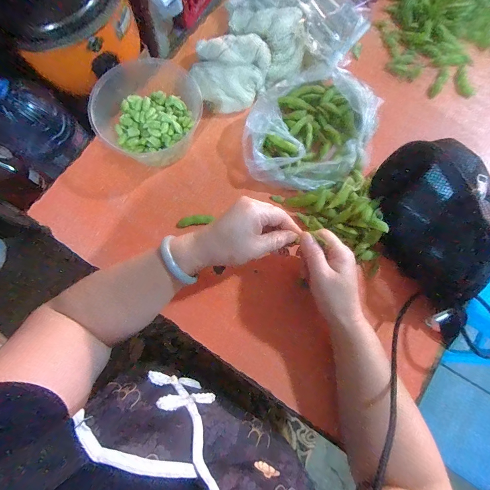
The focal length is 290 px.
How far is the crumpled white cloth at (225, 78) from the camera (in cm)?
43.2
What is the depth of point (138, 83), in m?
0.403
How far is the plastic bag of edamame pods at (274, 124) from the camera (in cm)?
41.6
